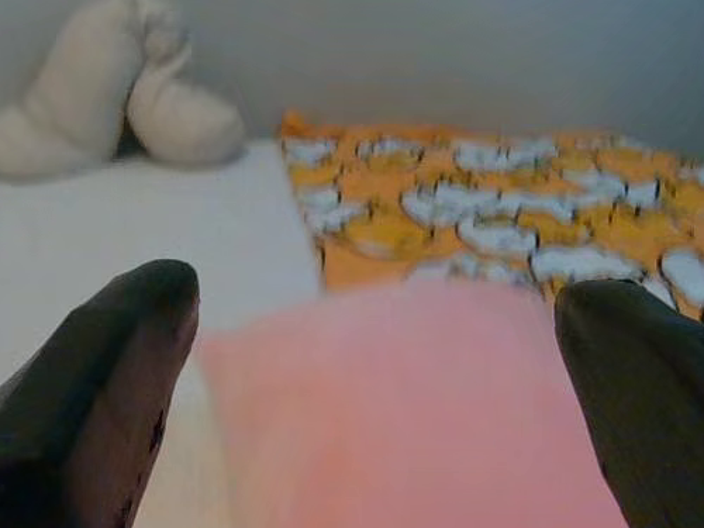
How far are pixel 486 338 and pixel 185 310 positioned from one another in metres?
0.258

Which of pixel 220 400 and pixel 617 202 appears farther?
pixel 617 202

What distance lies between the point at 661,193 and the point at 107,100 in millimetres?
927

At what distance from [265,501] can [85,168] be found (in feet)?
2.870

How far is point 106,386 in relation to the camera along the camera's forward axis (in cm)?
6.6

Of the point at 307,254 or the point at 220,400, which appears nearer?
the point at 220,400

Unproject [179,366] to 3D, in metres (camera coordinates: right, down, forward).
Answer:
(-0.030, 0.018, 0.099)

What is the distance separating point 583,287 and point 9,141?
3.457 ft

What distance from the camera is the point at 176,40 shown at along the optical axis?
39.07 inches

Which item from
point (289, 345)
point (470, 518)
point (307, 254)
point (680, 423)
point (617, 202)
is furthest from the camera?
point (617, 202)

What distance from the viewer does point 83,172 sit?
38.72 inches

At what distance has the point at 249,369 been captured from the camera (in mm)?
364

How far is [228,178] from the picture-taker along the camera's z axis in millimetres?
968

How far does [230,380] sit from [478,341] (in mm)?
159

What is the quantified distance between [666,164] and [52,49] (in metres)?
1.107

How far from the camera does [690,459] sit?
7.0 cm

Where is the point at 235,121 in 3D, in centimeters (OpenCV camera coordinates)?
(-21.1, -25.7, 103.1)

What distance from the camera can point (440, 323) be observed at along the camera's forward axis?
13.71 inches

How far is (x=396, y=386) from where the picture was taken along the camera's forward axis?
29.9 cm

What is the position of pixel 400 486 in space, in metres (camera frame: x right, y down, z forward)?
(0.020, 0.092, 0.245)

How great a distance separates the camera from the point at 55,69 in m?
0.959

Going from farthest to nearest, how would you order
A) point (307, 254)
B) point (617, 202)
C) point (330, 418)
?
1. point (617, 202)
2. point (307, 254)
3. point (330, 418)

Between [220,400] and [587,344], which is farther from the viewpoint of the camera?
[220,400]
